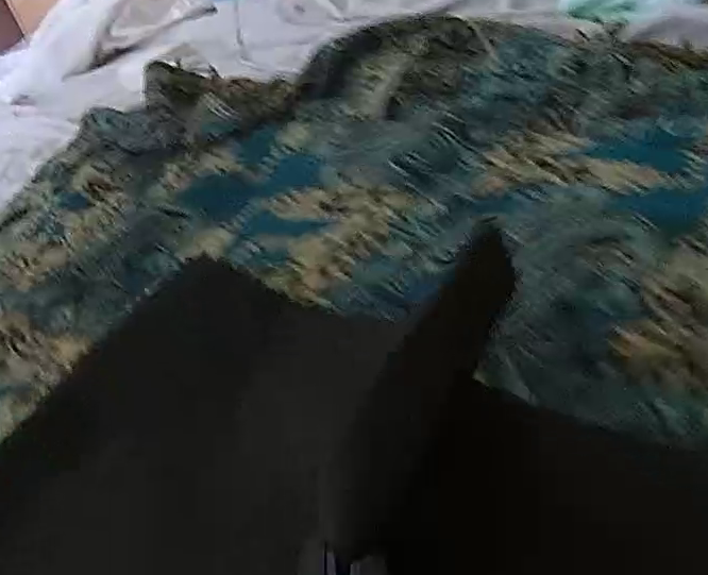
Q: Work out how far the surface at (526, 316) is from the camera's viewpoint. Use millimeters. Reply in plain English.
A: The z-distance from the camera to the surface at (526, 316) is 257 mm.
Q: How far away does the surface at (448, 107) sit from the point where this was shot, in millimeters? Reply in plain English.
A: Seen from the camera, the surface at (448, 107) lies at a depth of 394 mm.
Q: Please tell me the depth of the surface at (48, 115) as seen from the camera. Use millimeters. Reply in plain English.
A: Seen from the camera, the surface at (48, 115) lies at a depth of 763 mm.
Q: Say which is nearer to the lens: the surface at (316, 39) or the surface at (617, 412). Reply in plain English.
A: Of the surface at (316, 39) and the surface at (617, 412), the camera is closer to the surface at (617, 412).
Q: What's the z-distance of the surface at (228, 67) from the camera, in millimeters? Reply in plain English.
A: Along the camera's viewing axis, the surface at (228, 67) is 643 mm out.
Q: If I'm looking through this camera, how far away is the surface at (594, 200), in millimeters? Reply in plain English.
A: The surface at (594, 200) is at a depth of 289 mm.
